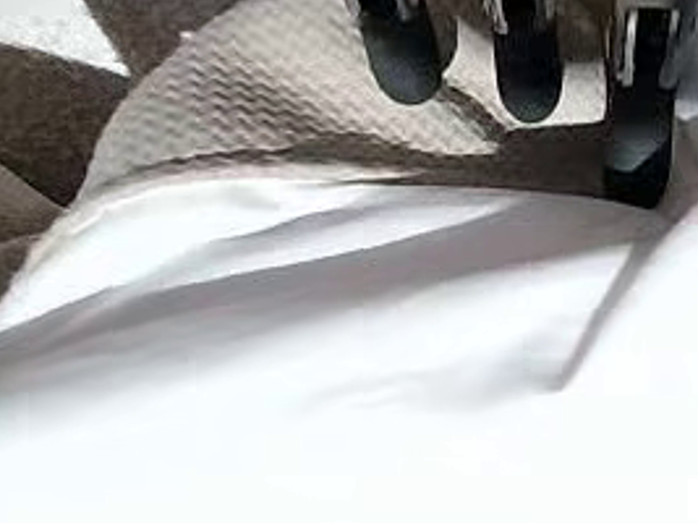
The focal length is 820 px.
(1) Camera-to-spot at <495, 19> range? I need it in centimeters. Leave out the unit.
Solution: 14.8
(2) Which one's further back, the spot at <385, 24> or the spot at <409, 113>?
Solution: spot at <409, 113>
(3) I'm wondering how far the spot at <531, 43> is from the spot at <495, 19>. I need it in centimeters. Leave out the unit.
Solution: 0.8
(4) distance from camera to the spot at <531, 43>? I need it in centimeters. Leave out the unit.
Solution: 14.8
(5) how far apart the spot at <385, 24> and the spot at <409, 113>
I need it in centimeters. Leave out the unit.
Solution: 3.1
